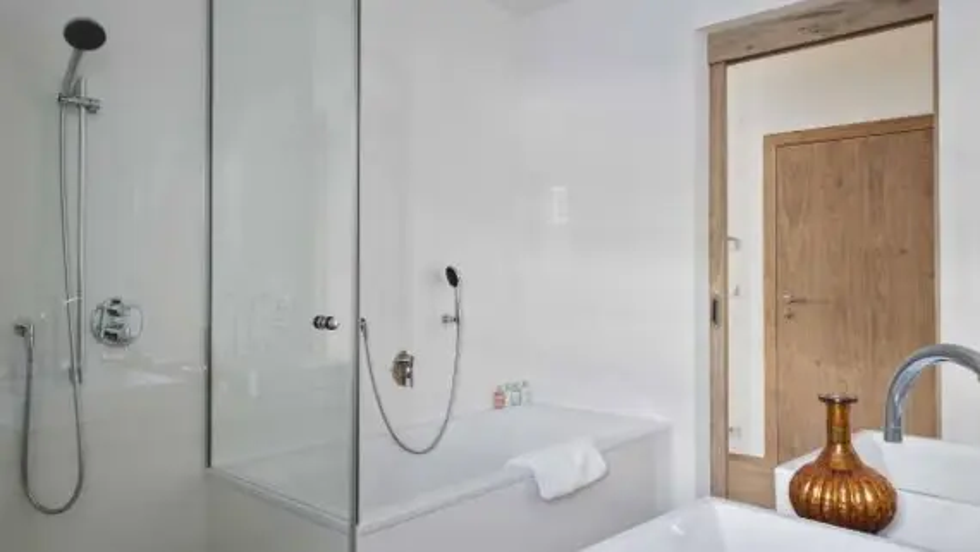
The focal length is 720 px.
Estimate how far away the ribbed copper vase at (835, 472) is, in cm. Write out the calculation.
Edges: (842, 395), (842, 527)
Physical size ~ 23.6 cm
Size in pixels = 527 - 395 = 132 px
Depth = focal length * physical size / size in pixels = 720 * 23.6 / 132 = 128.7 cm
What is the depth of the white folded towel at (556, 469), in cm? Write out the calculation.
Edges: (507, 466), (589, 439)
Physical size ~ 30.2 cm
Size in pixels = sqrt((589 - 507)**2 + (466 - 439)**2) = 86 px
Depth = focal length * physical size / size in pixels = 720 * 30.2 / 86 = 252.8 cm
